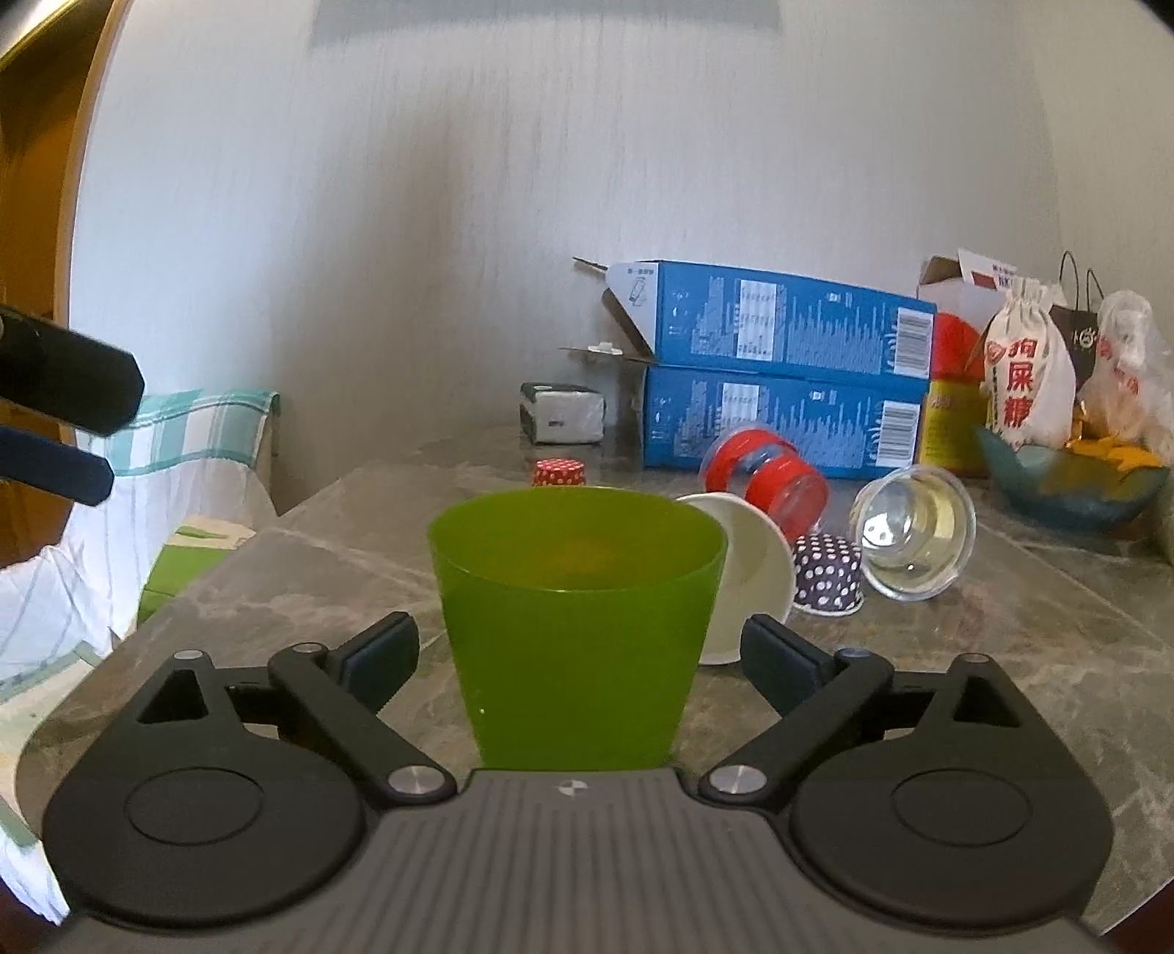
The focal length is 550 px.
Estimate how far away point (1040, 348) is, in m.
0.378
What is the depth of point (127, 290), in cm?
74.1
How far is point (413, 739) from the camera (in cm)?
16.6
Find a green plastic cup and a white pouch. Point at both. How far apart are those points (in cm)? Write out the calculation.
Green plastic cup: pixel (588, 657), depth ≈ 10.0 cm
White pouch: pixel (1029, 362), depth ≈ 38.3 cm
Offset across the image ≈ 45.5 cm
Depth offset = 38.3 - 10.0 = 28.3 cm
Total distance = sqrt(offset across the image^2 + depth offset^2) = sqrt(45.5^2 + 28.3^2) = 53.6 cm
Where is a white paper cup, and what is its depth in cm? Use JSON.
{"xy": [760, 568], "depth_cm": 20.4}
